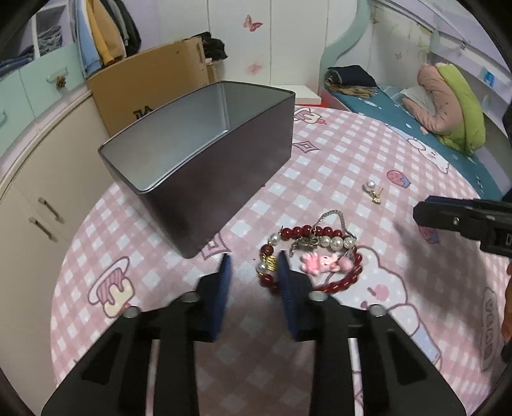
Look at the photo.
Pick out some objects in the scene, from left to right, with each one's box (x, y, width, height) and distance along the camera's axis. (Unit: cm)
1. brown cardboard box: [87, 38, 122, 98], 52.6 cm
2. gray metal box: [99, 81, 196, 177], 9.1 cm
3. brown cardboard box: [207, 61, 14, 23], 84.2 cm
4. red beaded bracelet: [256, 211, 107, 83], 13.3 cm
5. black cloth: [325, 65, 52, 22], 94.4 cm
6. pearl earring: [364, 180, 20, 24], 15.7 cm

